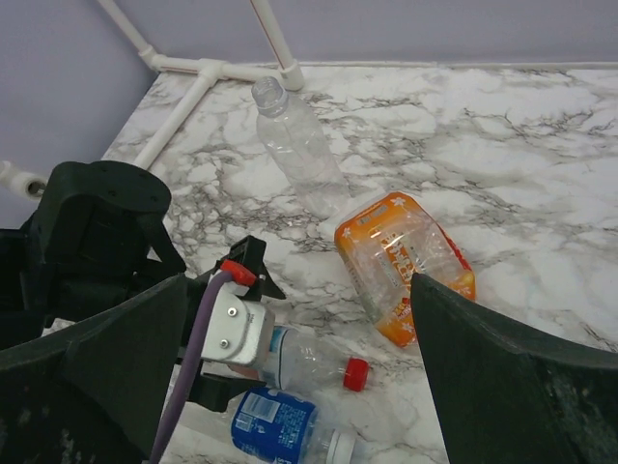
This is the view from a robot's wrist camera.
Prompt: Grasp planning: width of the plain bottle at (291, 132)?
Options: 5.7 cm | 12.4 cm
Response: 5.7 cm

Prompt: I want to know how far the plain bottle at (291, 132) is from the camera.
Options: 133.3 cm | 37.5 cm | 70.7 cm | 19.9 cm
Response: 37.5 cm

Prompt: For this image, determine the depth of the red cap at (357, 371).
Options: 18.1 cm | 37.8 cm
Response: 37.8 cm

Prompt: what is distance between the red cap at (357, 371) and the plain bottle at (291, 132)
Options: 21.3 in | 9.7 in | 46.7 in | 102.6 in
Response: 9.7 in

